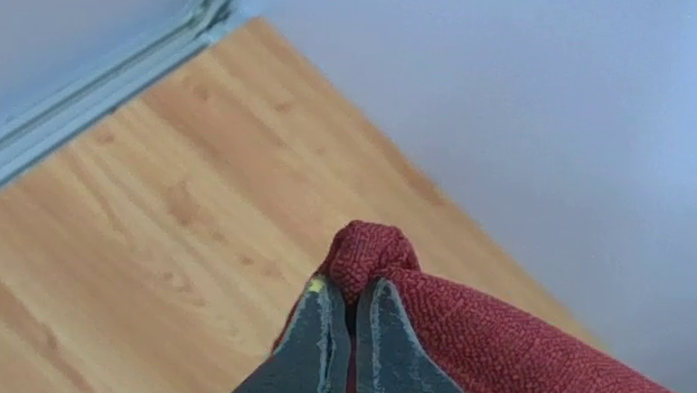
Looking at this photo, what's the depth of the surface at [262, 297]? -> Roughly 739 millimeters.
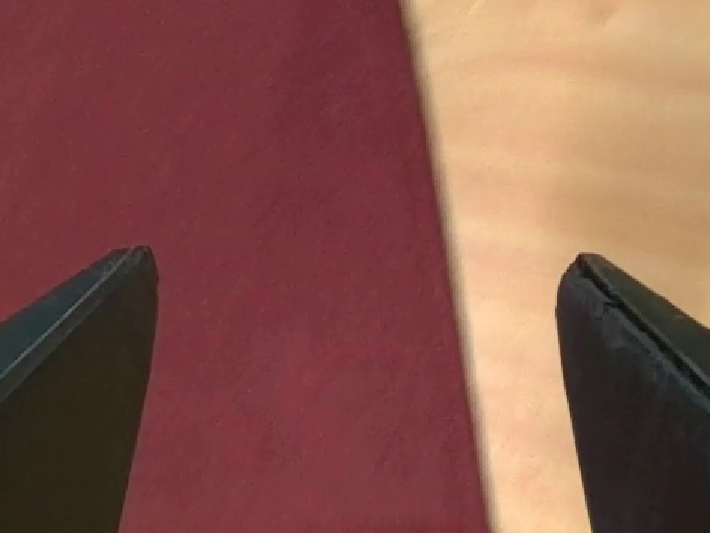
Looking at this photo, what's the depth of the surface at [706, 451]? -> Roughly 86 millimeters.
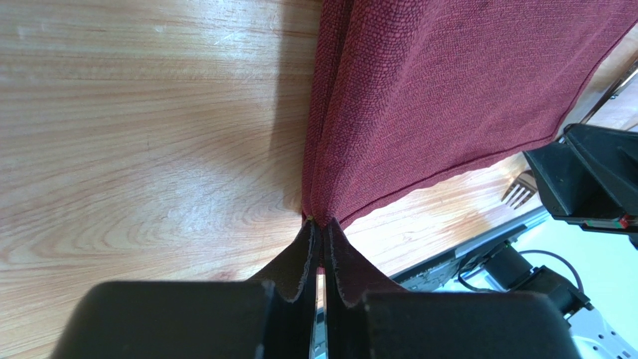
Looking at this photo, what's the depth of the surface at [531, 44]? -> Roughly 166 millimeters.
